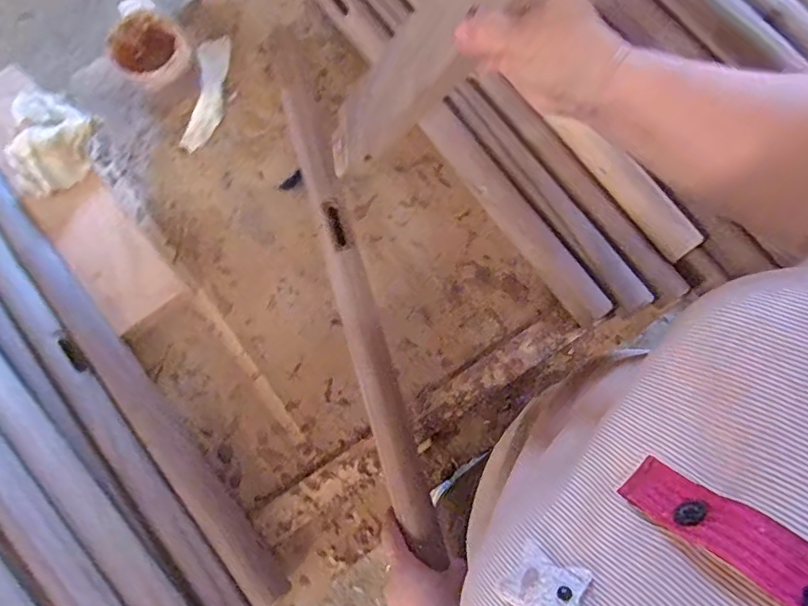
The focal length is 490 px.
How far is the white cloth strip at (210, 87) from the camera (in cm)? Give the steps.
Edges: (218, 38), (199, 149)
Physical span ≈ 14.5 cm
Span in pixels = √((218 - 199)² + (149 - 38)²) = 113 px
Distance from the camera = focal length × physical span / span in pixels = 490 × 14.5 / 113 = 62.9 cm
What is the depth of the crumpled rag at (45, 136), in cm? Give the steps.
Edges: (39, 88), (39, 197)
Physical span ≈ 12.7 cm
Span in pixels = 197 - 88 = 109 px
Distance from the camera = focal length × physical span / span in pixels = 490 × 12.7 / 109 = 57.1 cm
